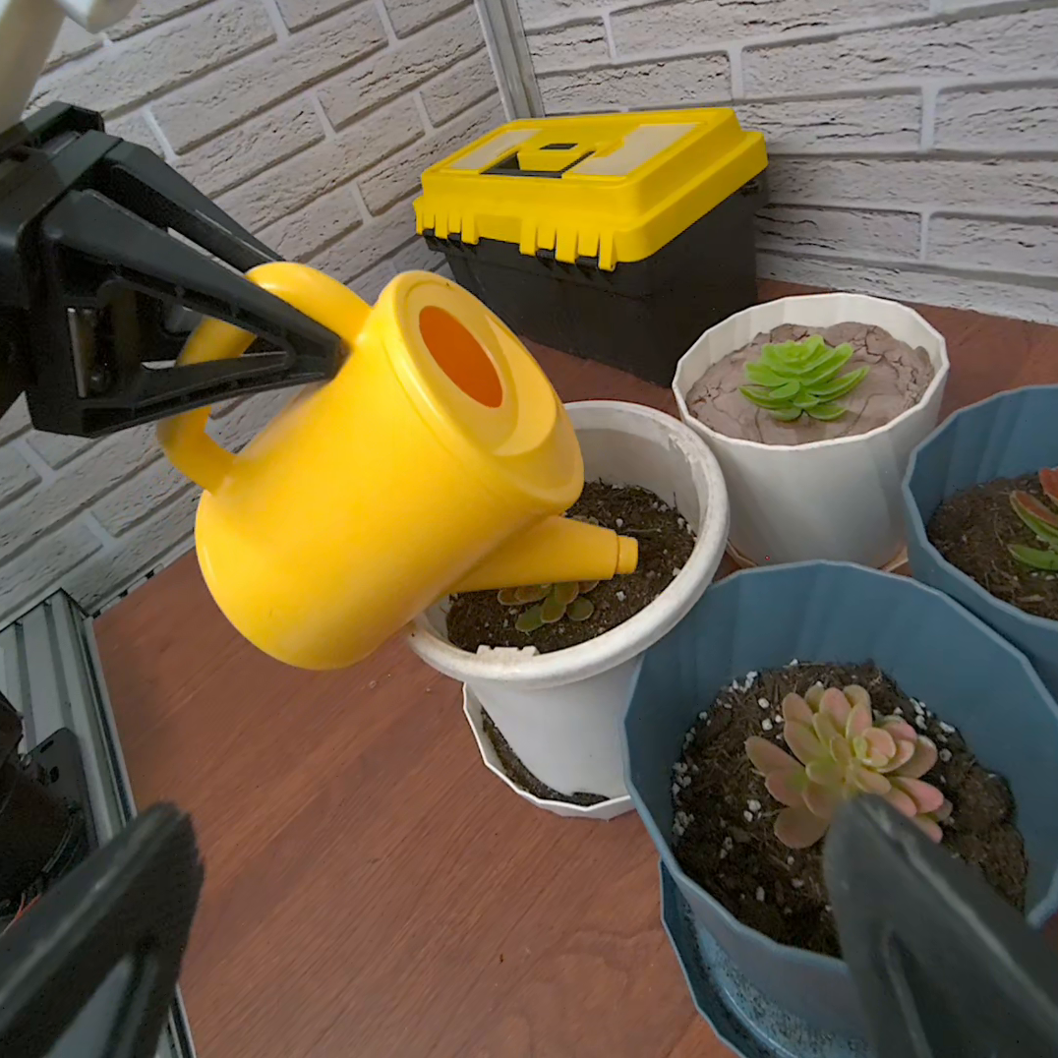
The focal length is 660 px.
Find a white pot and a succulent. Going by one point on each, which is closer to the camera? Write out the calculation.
White pot: pixel (815, 499), depth ≈ 34.6 cm
Succulent: pixel (854, 752), depth ≈ 23.1 cm
Compare the depths: 23.1 < 34.6
Closer to the camera: succulent
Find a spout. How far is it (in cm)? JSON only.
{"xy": [559, 552], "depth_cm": 29.1}
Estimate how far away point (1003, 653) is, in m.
0.219
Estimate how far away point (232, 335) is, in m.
0.224
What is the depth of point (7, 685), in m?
0.598
